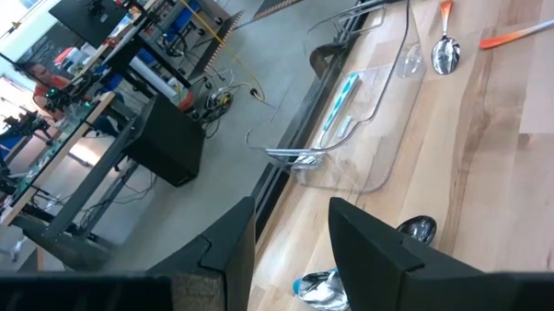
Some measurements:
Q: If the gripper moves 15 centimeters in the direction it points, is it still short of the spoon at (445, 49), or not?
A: yes
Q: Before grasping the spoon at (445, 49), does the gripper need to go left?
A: no
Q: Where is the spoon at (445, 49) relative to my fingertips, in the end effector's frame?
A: right 23.5 centimeters; up 5.6 centimeters; forward 33.5 centimeters
